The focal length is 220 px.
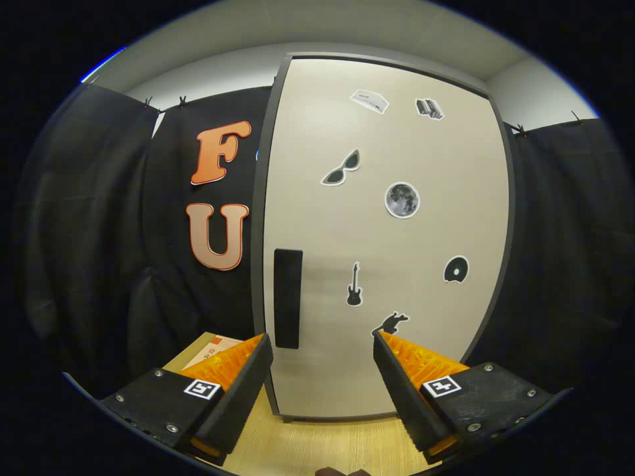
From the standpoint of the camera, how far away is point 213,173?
0.618 m

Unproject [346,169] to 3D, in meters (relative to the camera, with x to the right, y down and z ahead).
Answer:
(0.035, -0.095, 0.248)

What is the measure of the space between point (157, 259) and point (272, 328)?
671 mm

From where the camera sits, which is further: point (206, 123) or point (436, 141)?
point (206, 123)

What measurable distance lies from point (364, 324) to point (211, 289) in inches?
23.17

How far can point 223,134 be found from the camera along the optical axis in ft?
1.982

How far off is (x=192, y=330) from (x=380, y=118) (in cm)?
95.9

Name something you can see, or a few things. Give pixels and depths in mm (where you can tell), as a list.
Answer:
- wooden floor (315, 443)
- guitar (354, 285): 265 mm
- small animal silhouette (391, 323): 271 mm
- moon disc (402, 199): 250 mm

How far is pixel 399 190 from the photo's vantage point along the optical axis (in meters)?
0.249

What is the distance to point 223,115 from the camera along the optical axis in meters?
0.603

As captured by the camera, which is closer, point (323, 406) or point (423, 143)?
point (423, 143)

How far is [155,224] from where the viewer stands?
2.097 feet

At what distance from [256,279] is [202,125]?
0.714 meters

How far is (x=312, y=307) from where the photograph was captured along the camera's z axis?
271 millimetres

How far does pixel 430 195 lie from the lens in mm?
248

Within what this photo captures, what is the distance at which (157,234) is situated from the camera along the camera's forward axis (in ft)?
2.111

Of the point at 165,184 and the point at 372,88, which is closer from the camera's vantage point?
the point at 372,88

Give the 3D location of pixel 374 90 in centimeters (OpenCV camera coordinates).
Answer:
(7.9, -24.2, 23.1)
